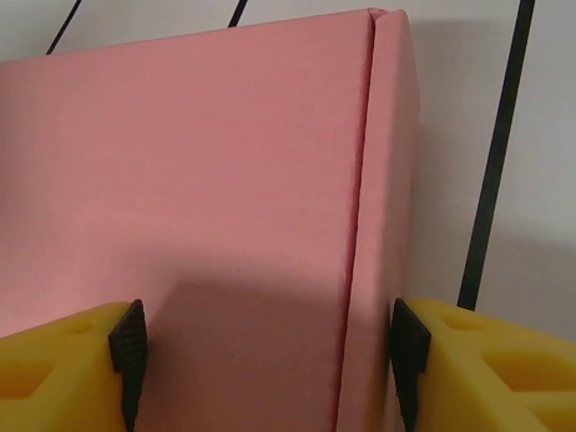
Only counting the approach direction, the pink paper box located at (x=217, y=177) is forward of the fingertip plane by 25 mm.
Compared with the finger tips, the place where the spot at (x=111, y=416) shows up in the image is lower.
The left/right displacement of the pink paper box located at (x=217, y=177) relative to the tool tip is 11 mm to the left.
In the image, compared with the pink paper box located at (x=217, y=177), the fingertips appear lower.
